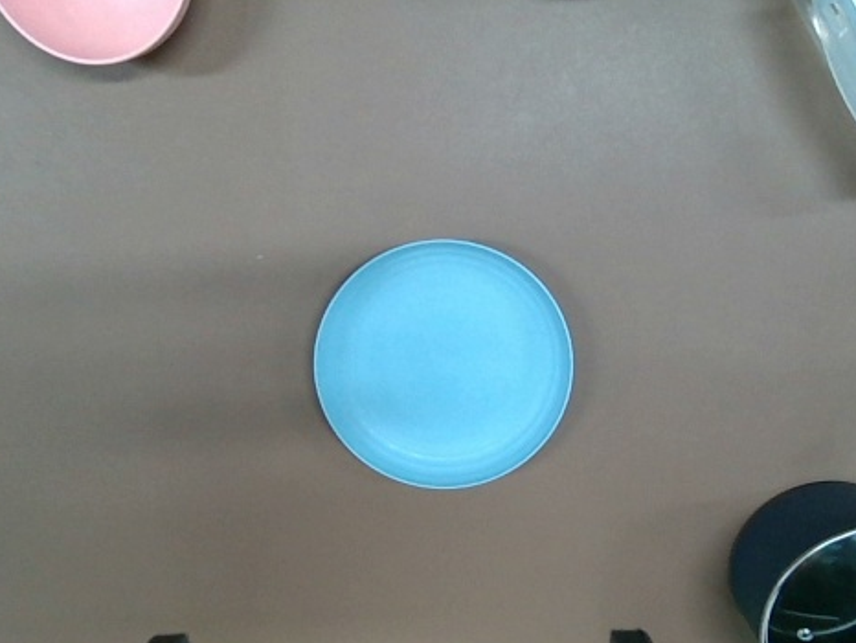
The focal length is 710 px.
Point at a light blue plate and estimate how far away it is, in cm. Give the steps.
Location: (443, 348)
Endpoints: (315, 364), (572, 364)
Span in pixels = 572 - 315 = 257 px
True span ~ 20.4 cm
Distance = focal length * true span / span in pixels = 710 * 20.4 / 257 = 56.4 cm
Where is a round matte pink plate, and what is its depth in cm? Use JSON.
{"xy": [98, 2], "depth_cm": 49.5}
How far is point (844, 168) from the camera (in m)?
0.527
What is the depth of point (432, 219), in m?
0.544
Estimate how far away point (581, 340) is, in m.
0.569
